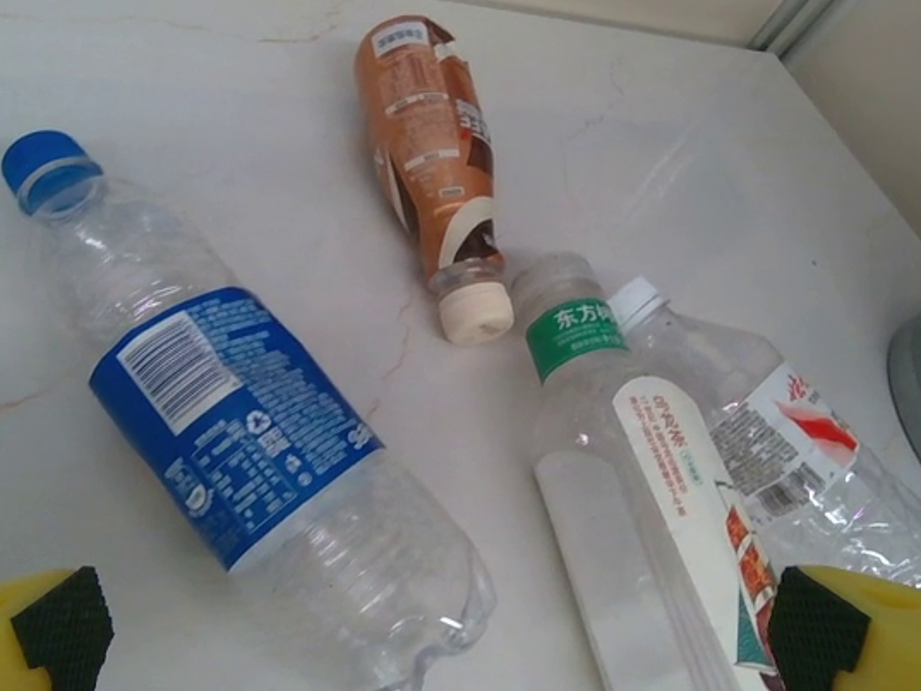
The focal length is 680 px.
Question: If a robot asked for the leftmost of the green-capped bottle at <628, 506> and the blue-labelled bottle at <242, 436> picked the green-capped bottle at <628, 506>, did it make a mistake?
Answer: yes

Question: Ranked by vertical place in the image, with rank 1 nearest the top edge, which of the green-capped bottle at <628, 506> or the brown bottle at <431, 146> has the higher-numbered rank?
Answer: the green-capped bottle

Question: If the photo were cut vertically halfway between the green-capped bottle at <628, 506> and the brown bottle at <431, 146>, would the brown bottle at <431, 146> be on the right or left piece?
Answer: left

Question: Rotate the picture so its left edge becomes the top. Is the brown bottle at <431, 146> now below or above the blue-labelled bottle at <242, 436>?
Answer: below

